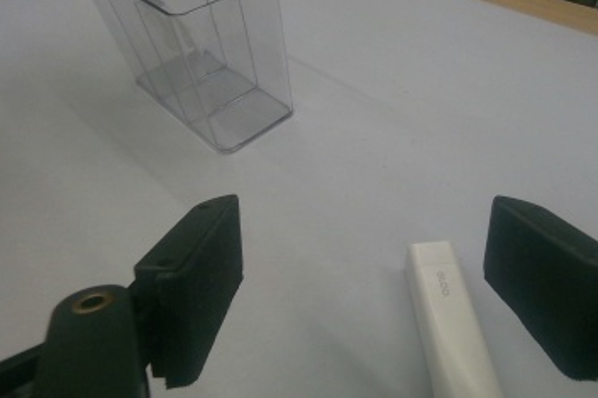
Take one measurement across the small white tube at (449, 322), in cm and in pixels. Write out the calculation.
Actual size ~ 2.1 cm
Edge pixels: (420, 329), (475, 317)
Apparent size = sqrt((475 - 420)**2 + (329 - 317)**2) = 56 px
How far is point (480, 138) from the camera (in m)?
0.230
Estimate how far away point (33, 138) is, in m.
0.248
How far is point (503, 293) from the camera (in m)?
0.092
